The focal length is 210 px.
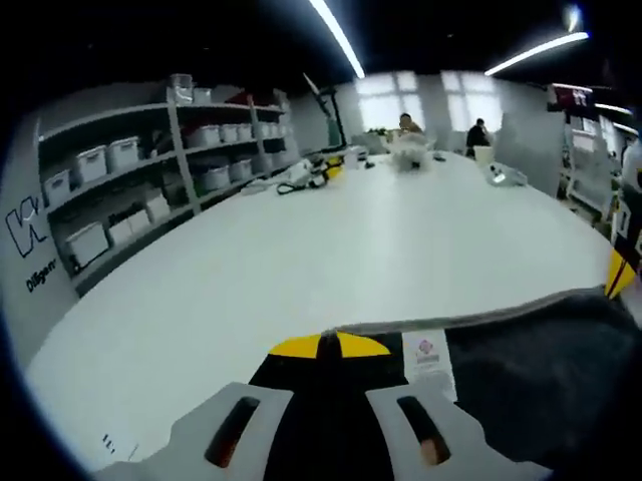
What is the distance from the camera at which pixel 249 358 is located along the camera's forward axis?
142mm

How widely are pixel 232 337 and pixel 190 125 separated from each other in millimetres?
3151

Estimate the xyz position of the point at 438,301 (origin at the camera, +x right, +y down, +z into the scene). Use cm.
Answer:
(9.7, 5.1, 15.6)

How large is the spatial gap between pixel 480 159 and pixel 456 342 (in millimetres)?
604

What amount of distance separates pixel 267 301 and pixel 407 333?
140mm

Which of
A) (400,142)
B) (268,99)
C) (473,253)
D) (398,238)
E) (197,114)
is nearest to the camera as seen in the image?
(473,253)

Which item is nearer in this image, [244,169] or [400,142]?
[400,142]

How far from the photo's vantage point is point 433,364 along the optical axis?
0.330 feet

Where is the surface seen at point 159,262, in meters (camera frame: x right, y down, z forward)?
(-0.381, 0.051, 0.386)

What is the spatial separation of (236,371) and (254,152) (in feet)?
13.068

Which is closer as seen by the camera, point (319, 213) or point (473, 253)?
point (473, 253)

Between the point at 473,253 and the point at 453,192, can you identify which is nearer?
the point at 473,253

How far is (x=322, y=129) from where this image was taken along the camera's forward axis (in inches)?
190.34

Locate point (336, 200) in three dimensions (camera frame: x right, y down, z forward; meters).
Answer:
(0.029, -0.092, 0.494)

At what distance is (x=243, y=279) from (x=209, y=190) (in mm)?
2585

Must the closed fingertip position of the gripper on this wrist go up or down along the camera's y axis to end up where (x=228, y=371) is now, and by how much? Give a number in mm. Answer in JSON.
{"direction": "down", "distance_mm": 51}

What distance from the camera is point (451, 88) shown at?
3817 millimetres

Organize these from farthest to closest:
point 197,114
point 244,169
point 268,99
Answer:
1. point 268,99
2. point 244,169
3. point 197,114

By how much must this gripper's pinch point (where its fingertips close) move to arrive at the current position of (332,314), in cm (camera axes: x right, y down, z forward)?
(1.0, 1.3, 5.0)

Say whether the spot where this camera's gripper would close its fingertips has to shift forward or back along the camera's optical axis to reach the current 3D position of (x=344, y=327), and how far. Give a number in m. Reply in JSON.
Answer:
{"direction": "forward", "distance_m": 0.031}

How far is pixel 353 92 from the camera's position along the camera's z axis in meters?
4.569

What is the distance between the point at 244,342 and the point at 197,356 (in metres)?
0.050

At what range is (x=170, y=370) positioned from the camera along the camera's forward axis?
12.7cm

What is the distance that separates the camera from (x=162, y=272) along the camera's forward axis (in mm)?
331

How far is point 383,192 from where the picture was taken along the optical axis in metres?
0.485

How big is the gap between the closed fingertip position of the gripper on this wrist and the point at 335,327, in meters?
0.041

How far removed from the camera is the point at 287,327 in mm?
169
